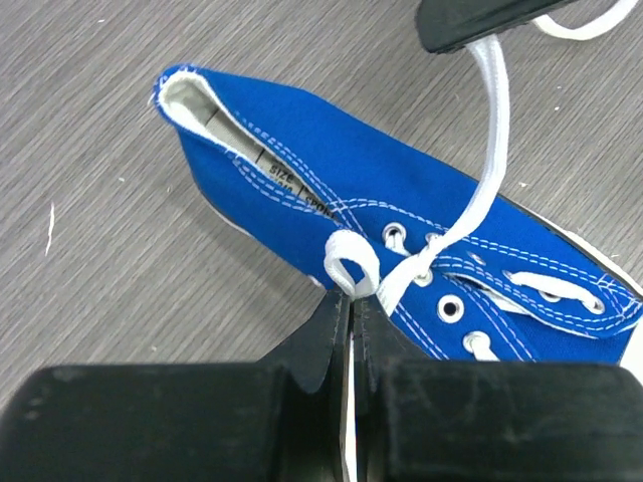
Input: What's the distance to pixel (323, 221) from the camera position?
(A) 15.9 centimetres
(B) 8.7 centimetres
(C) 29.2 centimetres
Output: A
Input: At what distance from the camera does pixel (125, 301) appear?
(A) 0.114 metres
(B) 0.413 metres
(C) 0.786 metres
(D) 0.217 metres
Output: D
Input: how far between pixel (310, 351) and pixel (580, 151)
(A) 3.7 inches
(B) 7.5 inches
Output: B
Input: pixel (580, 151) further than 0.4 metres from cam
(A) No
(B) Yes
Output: A
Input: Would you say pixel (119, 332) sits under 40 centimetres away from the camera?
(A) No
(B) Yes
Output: B
